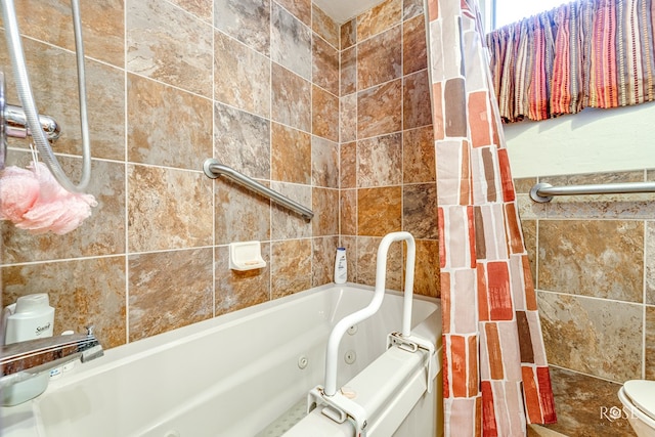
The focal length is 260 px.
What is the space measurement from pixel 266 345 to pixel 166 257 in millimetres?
496

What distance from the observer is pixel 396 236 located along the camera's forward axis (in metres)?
0.72

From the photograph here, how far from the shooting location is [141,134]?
2.63ft

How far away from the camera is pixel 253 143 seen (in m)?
1.10

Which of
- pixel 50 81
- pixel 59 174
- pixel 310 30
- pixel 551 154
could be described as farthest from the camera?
pixel 310 30

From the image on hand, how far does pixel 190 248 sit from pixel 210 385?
0.45 metres

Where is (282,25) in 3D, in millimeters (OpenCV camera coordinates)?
(-207, -901, 1217)

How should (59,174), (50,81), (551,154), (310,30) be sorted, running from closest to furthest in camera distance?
1. (59,174)
2. (50,81)
3. (551,154)
4. (310,30)

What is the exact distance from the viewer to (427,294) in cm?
126

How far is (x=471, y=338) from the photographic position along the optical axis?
0.79m

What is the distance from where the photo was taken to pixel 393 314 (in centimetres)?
126

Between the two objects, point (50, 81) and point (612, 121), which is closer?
point (50, 81)

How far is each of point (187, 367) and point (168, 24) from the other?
1097 mm

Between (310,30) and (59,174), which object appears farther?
(310,30)

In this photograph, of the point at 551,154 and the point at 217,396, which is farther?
the point at 551,154

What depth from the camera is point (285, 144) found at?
1229 millimetres

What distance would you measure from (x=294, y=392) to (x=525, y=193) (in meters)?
1.23

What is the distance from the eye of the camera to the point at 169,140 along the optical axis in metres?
0.86

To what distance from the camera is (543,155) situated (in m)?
1.02

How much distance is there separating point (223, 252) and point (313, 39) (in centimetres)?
118

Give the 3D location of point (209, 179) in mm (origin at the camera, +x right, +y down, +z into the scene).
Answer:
(-435, -143, 962)

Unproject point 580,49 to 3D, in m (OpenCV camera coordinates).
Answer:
(0.90, -0.60, 0.93)

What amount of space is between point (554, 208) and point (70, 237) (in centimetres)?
157
